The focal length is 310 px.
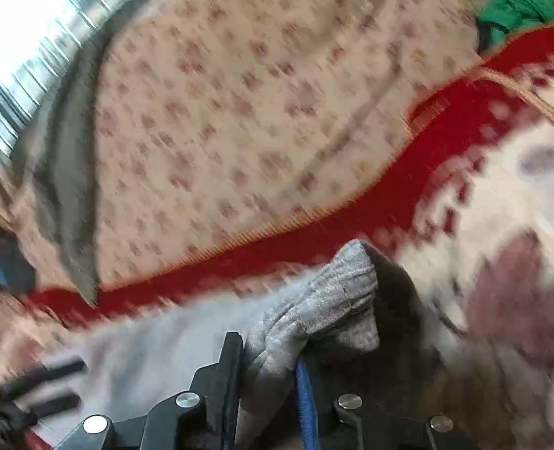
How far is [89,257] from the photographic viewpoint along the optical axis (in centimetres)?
67.1

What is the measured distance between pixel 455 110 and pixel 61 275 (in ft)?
3.422

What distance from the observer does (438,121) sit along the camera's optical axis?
0.308m

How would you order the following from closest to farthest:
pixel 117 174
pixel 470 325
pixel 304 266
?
pixel 470 325 → pixel 304 266 → pixel 117 174

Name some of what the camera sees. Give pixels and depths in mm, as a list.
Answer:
- grey-green garment (71, 169): 611 mm
- pants (328, 303): 103 mm

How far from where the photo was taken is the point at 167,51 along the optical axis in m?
0.481

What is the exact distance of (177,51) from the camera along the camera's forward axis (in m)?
0.476

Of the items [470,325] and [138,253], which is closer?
[470,325]

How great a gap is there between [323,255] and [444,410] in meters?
0.263

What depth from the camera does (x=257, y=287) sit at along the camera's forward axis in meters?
0.431

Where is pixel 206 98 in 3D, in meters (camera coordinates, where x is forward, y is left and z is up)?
(0.499, 0.122, 0.228)

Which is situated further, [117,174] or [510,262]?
[117,174]

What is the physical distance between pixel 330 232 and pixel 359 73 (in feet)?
0.803

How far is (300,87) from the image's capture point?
0.457 m

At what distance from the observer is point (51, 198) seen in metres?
0.646

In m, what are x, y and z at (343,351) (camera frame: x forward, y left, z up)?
(0.100, -0.024, -0.045)

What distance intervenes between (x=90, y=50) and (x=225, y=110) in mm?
380

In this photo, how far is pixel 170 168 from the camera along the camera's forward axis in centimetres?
54.7
